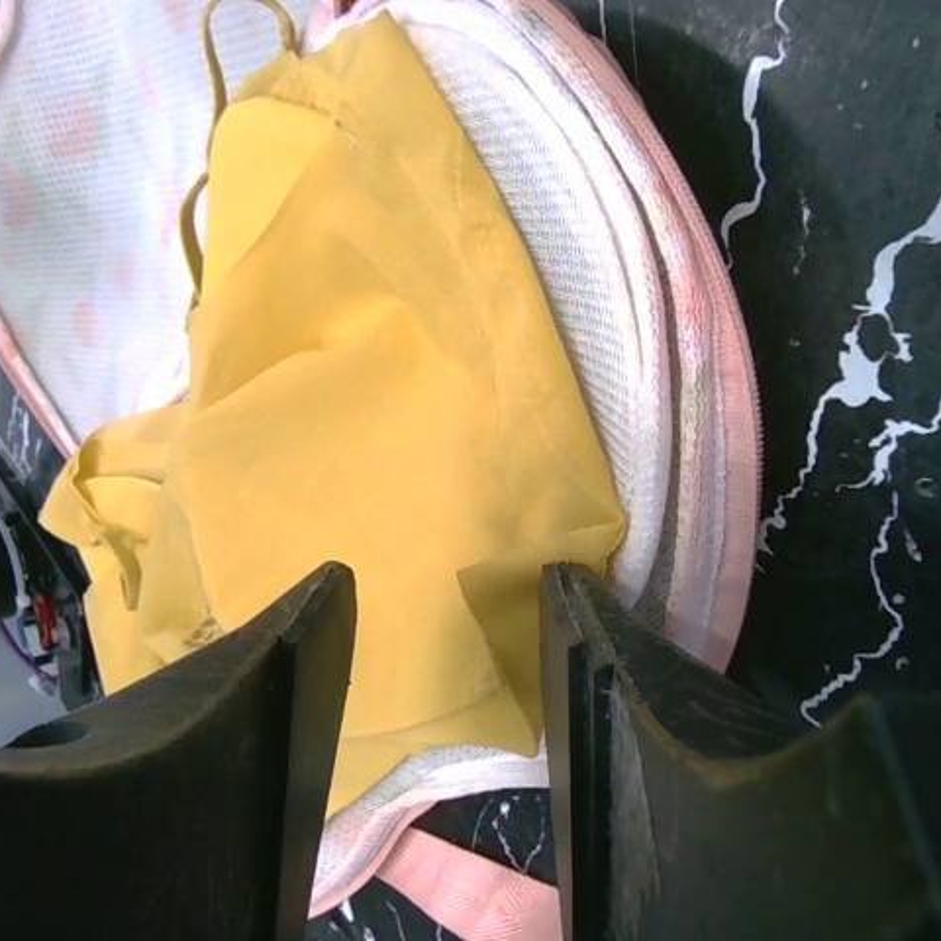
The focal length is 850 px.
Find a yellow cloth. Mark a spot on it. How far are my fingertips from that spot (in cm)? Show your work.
Where the fingertips would meet: at (444, 577), depth ≈ 14.9 cm
Yellow cloth: at (377, 442), depth ≈ 18.9 cm
Forward = object depth - fingertip depth = 18.9 - 14.9 = 4.0 cm
Right of the fingertips ≈ -1.7 cm
Down from the fingertips ≈ -2.5 cm
Distance = sqrt(forward^2 + right^2 + down^2) = sqrt(4.0^2 + (-1.7)^2 + (-2.5)^2) = 5.0 cm
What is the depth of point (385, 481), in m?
0.188
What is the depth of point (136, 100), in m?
0.319
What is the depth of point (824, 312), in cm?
14.2
